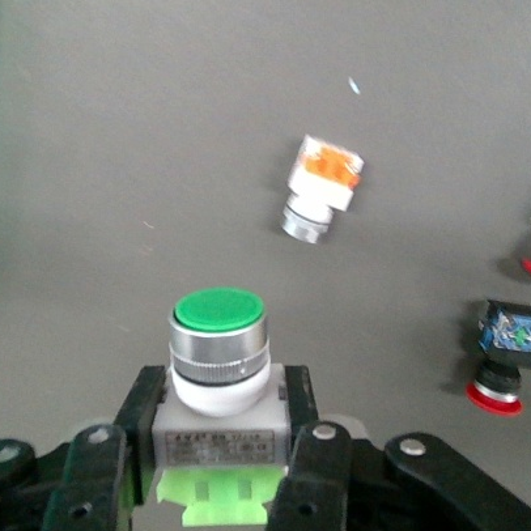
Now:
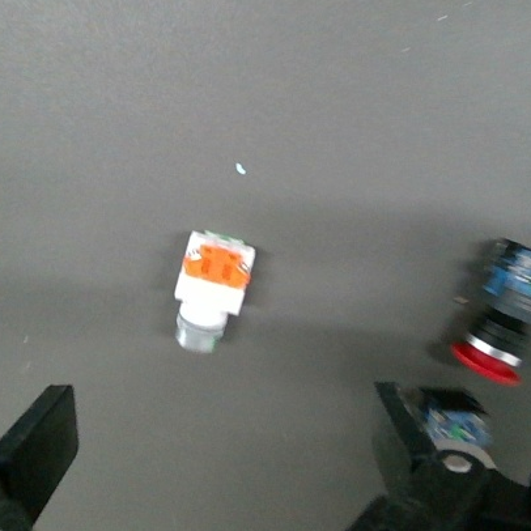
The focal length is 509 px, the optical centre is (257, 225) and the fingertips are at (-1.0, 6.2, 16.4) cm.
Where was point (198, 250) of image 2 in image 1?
[317, 152]
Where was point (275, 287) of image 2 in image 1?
[371, 195]
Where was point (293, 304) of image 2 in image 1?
[387, 210]
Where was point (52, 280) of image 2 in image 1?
[179, 174]
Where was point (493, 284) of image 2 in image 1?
out of view
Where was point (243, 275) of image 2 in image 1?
[354, 176]
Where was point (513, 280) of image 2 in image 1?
out of view
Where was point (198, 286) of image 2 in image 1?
[314, 181]
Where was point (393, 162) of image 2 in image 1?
[489, 91]
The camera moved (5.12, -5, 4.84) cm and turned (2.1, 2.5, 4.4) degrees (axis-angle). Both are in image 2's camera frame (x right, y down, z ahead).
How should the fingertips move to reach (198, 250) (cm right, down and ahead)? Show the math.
Same point in image 1: (317, 152)
Lens distortion: small
Without the rotation = (317, 152) rotated by (-2.1, -2.5, -4.4) degrees = (289, 168)
Disparity in x = 289 - 198 = 91 px
Pixels from centre = 289 - 257 = 32 px
Depth = (focal length * move right - pixels from centre * move ahead) / disparity = (509 * 5.12 - 32 * 4.84) / 91 = (2606.08 - 154.88) / 91 = 2451.2 / 91 = 26.9 cm
Right of the camera = (x - centre x) * depth / focal length = (198 - 257) * 26.9 / 509 = -3.1 cm
Down from the camera = (y - centre y) * depth / focal length = (250 - 225) * 26.9 / 509 = 1.3 cm
Offset = (right, down, depth) - fingertips = (-3.1, 1.3, 26.9) - (-1.0, 6.2, 16.4) = (-2.1, -4.9, 10.5) cm
Would closing now pinch that exact spot? no
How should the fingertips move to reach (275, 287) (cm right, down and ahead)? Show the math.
Same point in image 1: (371, 195)
Lens distortion: small
Without the rotation = (371, 195) rotated by (-2.1, -2.5, -4.4) degrees = (346, 206)
Disparity in y = 206 - 287 = -81 px
Pixels from centre = 206 - 225 = -19 px
Depth = (focal length * move down - pixels from centre * move ahead) / disparity = (509 * (-5) - (-19) * 4.84) / (-81) = (-2545 - (-91.96)) / (-81) = -2453.04 / (-81) = 30.3 cm
Right of the camera = (x - centre x) * depth / focal length = (275 - 257) * 30.3 / 509 = 1.1 cm
Down from the camera = (y - centre y) * depth / focal length = (287 - 225) * 30.3 / 509 = 3.7 cm
Offset = (right, down, depth) - fingertips = (1.1, 3.7, 30.3) - (-1.0, 6.2, 16.4) = (2.1, -2.5, 13.9) cm
Would closing now pinch that exact spot? no
